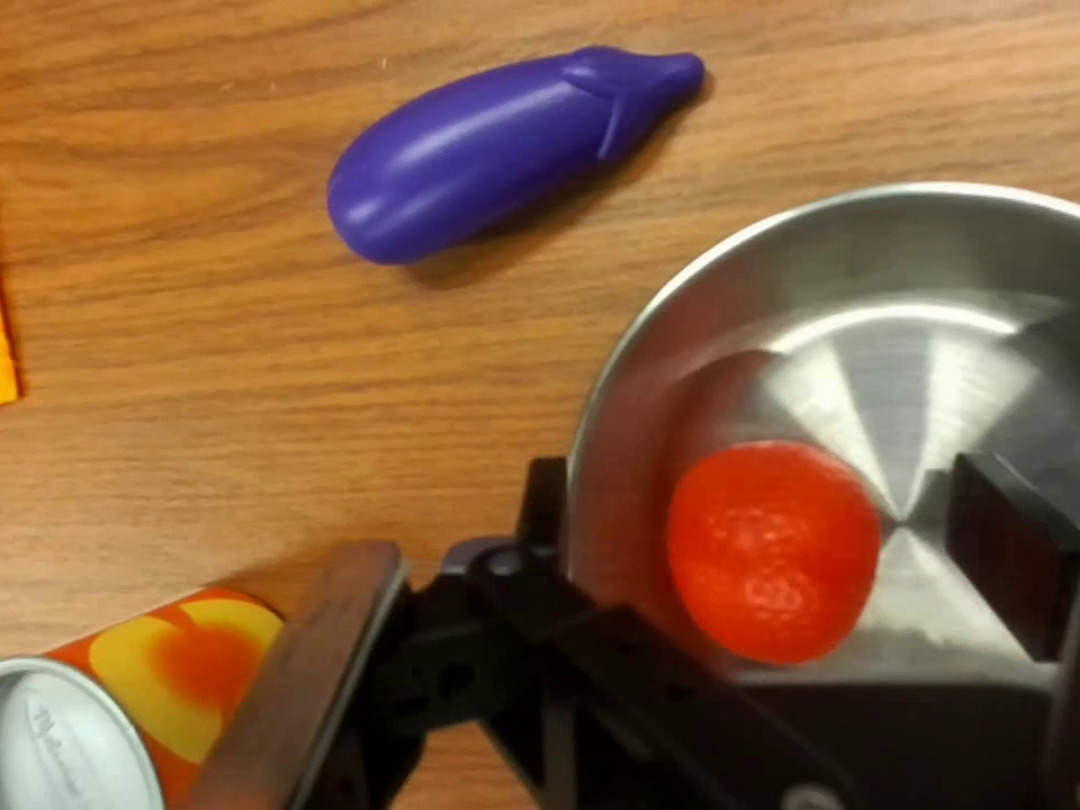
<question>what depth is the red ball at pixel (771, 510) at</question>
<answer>16.2 centimetres.</answer>
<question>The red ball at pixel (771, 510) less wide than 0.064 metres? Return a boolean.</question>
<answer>True</answer>
